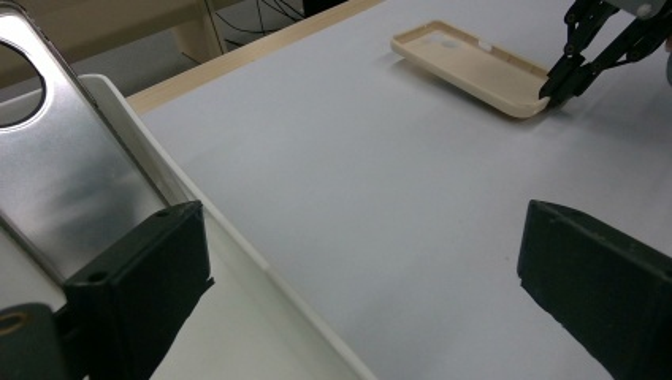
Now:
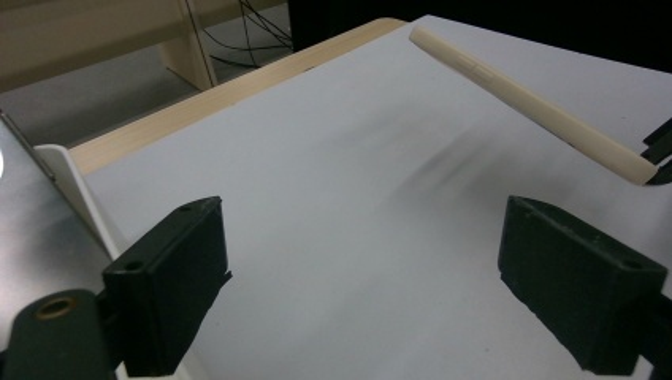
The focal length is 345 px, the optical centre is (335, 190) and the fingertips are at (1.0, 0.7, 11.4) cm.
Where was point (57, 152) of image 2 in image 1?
[101, 81]
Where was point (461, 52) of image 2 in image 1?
out of view
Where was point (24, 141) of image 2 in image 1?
[70, 70]
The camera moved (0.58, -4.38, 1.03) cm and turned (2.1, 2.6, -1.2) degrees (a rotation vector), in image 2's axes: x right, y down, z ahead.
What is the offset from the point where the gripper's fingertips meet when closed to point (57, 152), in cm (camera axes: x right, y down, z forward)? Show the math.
Match in image 1: (101, 81)
Lens distortion: small
Without the rotation = (101, 81) rotated by (-2.1, -2.6, 1.2) degrees = (83, 86)
Parallax in y = 86 - 152 = -66 px
Pixels from centre = 86 - 190 = -104 px
Depth = (focal length * move down - pixels from centre * move ahead) / parallax = (345 * (-4.38) - (-104) * 1.03) / (-66) = (-1511.1 - (-107.12)) / (-66) = -1403.98 / (-66) = 21.3 cm
Right of the camera: about -17.4 cm
Down from the camera: about -2.3 cm
Offset = (right, down, depth) - fingertips = (-17.4, -2.3, 21.3) - (1.0, 0.7, 11.4) = (-18.4, -3.0, 9.9) cm
If I closed now, would that point be between the fingertips? no
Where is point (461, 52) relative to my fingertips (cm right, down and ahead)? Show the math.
Match in image 1: out of view, so can't triangulate
Depth: about 21.6 cm
Right of the camera = (x - centre x) * depth / focal length = (461 - 335) * 21.6 / 345 = 7.9 cm
Down from the camera = (y - centre y) * depth / focal length = (52 - 190) * 21.6 / 345 = -8.6 cm
Offset = (right, down, depth) - fingertips = (7.9, -8.6, 21.6) - (1.0, 0.7, 11.4) = (6.9, -9.3, 10.2) cm
If I closed now, would that point be between the fingertips? no
